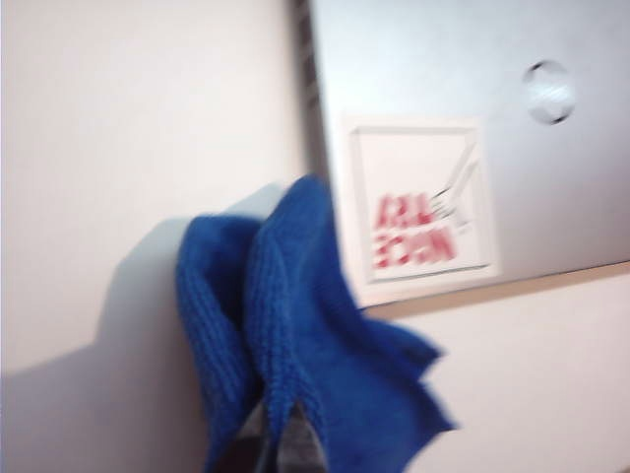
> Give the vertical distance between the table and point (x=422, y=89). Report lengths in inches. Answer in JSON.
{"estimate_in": 0.8}
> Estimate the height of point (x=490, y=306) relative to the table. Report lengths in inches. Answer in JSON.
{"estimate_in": 0.0}
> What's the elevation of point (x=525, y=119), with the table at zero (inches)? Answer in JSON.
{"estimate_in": 0.8}
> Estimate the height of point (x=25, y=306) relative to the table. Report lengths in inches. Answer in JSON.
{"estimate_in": 0.0}
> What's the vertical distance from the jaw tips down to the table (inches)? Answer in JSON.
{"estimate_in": 4.5}
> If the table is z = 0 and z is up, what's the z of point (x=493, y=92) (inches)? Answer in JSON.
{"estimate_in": 0.8}
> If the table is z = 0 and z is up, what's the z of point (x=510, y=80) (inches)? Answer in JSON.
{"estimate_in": 0.8}
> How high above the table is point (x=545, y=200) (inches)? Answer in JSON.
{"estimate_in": 0.7}
